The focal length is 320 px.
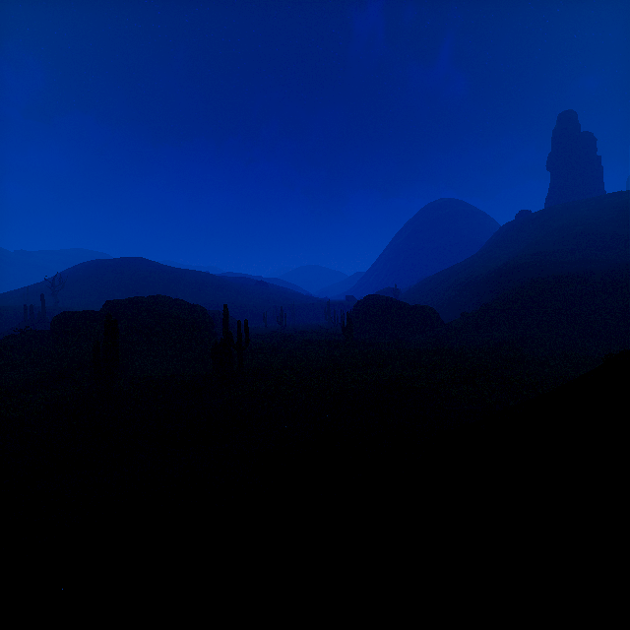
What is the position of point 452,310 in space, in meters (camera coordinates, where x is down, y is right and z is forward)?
(-0.76, 23.54, 54.00)

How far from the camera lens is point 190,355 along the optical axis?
22.2 metres

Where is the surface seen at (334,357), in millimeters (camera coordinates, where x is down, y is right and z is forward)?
(2980, 1336, 21922)

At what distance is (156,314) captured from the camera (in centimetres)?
2609

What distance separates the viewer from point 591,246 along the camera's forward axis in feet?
162

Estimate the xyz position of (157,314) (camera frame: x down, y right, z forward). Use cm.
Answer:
(-4, -1307, 2606)

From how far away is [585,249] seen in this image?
49.1 m

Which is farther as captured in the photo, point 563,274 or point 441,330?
point 563,274

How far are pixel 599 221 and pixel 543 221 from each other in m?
12.0

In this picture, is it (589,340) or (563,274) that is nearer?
(589,340)

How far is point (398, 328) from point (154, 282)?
208 feet

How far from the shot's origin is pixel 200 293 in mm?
78375

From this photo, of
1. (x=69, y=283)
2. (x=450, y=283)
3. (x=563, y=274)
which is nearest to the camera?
(x=563, y=274)

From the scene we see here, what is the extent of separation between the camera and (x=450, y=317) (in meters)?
52.7

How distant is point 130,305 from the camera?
27.8 metres

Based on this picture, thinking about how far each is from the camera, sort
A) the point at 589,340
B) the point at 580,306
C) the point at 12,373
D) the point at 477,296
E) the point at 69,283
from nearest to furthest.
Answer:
the point at 12,373
the point at 589,340
the point at 580,306
the point at 477,296
the point at 69,283

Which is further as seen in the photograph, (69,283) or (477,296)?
(69,283)

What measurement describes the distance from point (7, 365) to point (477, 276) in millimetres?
61671

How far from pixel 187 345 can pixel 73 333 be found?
7679 millimetres

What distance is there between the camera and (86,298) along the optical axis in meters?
66.6

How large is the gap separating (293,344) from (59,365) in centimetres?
1814

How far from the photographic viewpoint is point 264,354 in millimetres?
24219

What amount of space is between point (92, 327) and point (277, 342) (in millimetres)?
16058
